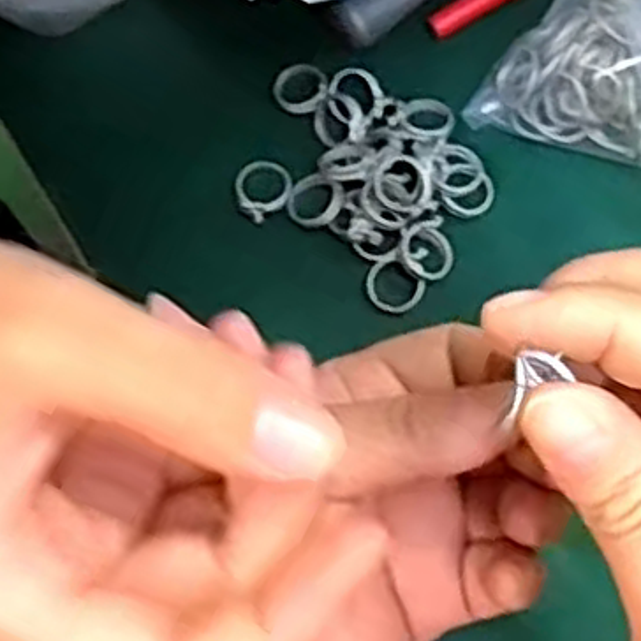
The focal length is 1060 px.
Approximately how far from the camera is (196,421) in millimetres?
181

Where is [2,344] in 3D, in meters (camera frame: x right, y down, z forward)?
(-0.052, 0.004, 0.185)

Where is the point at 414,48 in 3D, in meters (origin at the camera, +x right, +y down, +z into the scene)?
(0.035, -0.101, 0.386)

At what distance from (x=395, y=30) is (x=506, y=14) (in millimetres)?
42

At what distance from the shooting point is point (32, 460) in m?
0.194

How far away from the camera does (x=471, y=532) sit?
10.78 inches

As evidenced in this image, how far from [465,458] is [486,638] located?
126 millimetres

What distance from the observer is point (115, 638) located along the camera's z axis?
0.592 feet

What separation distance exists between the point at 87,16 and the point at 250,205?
0.102 m

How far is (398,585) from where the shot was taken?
269mm

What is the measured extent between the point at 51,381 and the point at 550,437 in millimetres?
86

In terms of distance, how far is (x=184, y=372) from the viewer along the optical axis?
0.182 metres

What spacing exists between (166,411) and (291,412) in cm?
2.1

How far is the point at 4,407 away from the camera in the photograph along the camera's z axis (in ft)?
0.609

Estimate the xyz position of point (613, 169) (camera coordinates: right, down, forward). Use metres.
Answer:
(0.104, -0.053, 0.368)

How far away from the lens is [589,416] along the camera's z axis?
7.39 inches

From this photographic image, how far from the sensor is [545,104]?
368 mm
